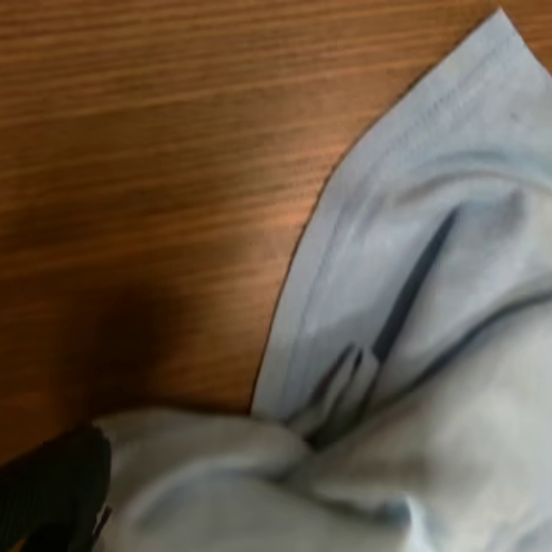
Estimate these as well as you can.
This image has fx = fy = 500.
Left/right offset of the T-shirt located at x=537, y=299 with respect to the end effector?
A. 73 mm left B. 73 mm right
B. 73 mm right
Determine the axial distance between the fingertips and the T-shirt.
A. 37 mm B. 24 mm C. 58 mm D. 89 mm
D. 89 mm
